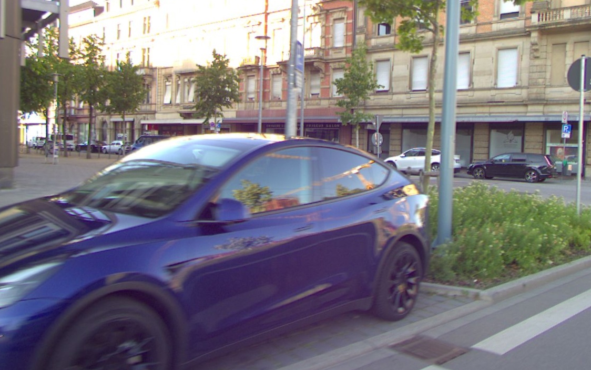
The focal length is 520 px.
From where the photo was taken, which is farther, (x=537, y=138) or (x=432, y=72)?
(x=432, y=72)

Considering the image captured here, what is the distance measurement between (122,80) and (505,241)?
101 ft

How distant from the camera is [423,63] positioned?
115 feet

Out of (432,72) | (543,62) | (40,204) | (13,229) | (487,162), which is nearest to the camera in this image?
(13,229)

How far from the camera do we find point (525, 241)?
687 cm

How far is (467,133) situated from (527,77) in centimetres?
462

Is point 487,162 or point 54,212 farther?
point 487,162

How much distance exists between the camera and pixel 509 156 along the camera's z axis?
27.4m

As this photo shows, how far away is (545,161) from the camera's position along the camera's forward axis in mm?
26551

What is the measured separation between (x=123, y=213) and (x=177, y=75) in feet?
165

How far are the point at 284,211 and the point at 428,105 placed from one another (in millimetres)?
32810

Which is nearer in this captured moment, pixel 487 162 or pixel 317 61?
pixel 487 162

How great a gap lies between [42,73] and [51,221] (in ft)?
114

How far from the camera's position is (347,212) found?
13.9ft

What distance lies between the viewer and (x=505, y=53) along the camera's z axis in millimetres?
31890

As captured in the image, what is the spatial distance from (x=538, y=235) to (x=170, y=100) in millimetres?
48524

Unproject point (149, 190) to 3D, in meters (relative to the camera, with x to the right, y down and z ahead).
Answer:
(-1.34, 0.05, 4.73)

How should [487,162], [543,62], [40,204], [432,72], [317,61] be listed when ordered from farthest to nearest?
[317,61] → [432,72] → [543,62] → [487,162] → [40,204]

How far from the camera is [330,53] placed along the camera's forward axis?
39.4 meters

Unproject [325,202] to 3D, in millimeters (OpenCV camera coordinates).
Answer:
(231, 133, 4147)

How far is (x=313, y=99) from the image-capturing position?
40676 millimetres

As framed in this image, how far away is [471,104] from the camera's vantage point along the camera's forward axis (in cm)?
3311

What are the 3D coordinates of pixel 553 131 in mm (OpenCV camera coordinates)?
(15758, -3162, 32562)
